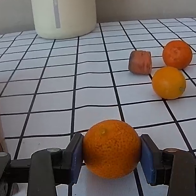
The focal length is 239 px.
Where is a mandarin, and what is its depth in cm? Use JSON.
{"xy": [111, 148], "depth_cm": 12.8}
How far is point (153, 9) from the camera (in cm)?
58.2
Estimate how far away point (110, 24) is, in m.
0.540
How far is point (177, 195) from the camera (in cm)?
6.8
